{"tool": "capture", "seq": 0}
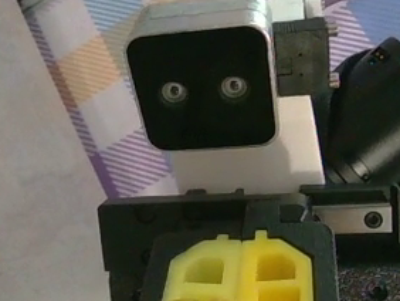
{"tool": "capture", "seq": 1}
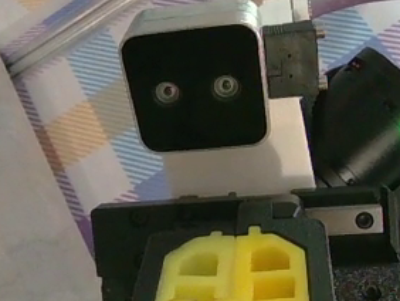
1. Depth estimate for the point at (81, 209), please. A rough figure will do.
That's 89 centimetres.
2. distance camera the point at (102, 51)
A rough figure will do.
It's about 95 centimetres away.
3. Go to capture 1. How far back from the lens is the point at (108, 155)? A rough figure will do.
Roughly 90 centimetres.
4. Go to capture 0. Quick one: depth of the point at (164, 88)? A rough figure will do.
Maybe 16 centimetres.
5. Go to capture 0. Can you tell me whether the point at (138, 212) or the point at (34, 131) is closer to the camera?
The point at (138, 212) is nearer.
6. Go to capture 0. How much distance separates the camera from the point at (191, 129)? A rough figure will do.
Somewhere near 17 centimetres.
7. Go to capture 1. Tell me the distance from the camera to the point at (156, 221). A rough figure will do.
Maybe 19 centimetres.
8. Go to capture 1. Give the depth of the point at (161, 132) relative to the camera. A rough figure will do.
Estimated at 18 centimetres.
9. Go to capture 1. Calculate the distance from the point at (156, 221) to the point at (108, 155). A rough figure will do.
Around 73 centimetres.
